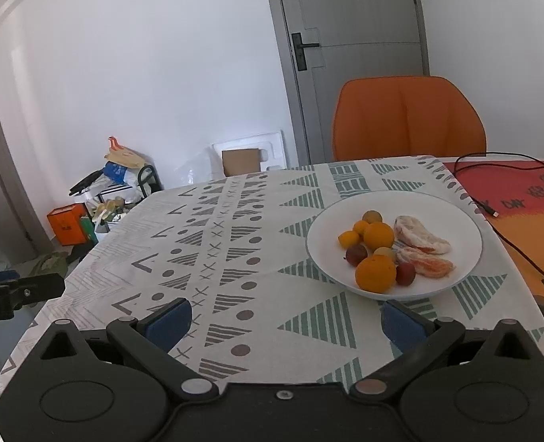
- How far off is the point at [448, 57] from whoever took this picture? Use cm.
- 115.0 centimeters
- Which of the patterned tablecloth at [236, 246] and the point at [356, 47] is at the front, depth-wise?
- the patterned tablecloth
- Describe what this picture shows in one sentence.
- A dark gripper with blue pads reaches toward a table with a patterned cloth, where a white plate holds orange and reddish food items, with an orange chair and a grey door behind.
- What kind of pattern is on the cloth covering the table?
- It has rows of dark striped shapes and dots, plus green striped triangles, on a pale background.
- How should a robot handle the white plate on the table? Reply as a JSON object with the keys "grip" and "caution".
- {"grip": "hold it by the rim", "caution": "keep it level so the items on it don't roll off"}
